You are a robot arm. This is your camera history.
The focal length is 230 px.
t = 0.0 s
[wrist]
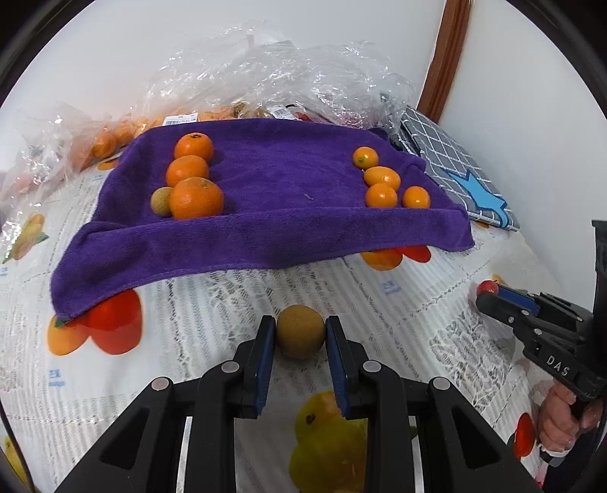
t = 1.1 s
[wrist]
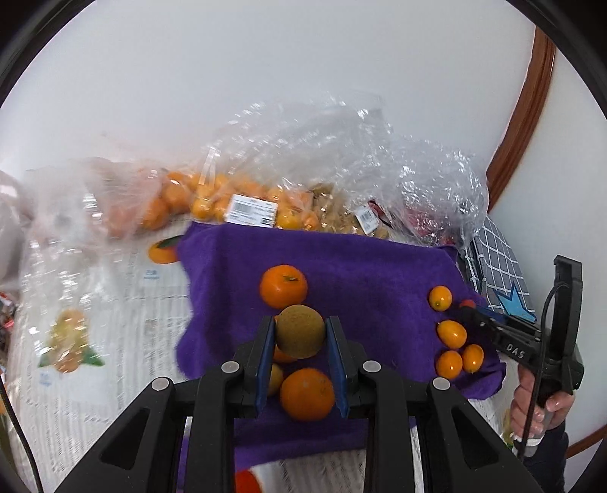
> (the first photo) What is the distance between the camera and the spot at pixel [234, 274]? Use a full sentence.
From the lens, the spot at pixel [234, 274] is about 149 mm away.
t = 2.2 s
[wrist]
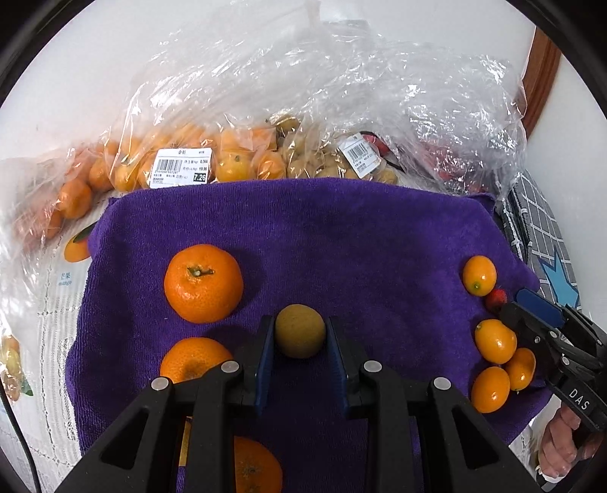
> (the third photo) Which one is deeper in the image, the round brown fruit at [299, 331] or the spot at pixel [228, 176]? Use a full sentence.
Between the round brown fruit at [299, 331] and the spot at pixel [228, 176], the one that lies farther from the camera is the spot at pixel [228, 176].
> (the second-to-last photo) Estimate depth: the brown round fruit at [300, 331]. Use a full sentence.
The z-distance from the camera to the brown round fruit at [300, 331] is 109 mm.
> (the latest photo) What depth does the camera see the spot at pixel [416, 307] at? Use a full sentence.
From the lens, the spot at pixel [416, 307] is about 147 mm away.
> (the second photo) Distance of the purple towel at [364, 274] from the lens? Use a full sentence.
From where the picture was taken, the purple towel at [364, 274] is about 280 mm away.
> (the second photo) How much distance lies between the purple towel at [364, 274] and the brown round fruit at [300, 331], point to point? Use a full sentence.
From the purple towel at [364, 274] to the brown round fruit at [300, 331] it is 190 mm.
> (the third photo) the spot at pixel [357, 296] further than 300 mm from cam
No
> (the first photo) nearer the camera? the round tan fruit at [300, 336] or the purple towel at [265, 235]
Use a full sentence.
The round tan fruit at [300, 336] and the purple towel at [265, 235] differ in depth, and the closer of them is the round tan fruit.
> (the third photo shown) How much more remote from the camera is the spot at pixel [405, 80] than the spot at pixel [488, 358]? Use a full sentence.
The range offset of the spot at pixel [405, 80] beyond the spot at pixel [488, 358] is 49 mm.
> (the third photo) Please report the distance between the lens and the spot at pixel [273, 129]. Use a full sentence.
From the lens, the spot at pixel [273, 129] is about 190 mm away.
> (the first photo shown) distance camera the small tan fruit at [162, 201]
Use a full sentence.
The image puts the small tan fruit at [162, 201] at a depth of 152 mm.
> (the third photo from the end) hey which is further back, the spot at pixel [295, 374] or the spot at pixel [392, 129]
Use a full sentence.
Of the spot at pixel [295, 374] and the spot at pixel [392, 129], the one sitting further away is the spot at pixel [392, 129].
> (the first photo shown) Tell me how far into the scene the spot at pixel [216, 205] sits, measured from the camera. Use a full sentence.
The z-distance from the camera to the spot at pixel [216, 205] is 153 mm.
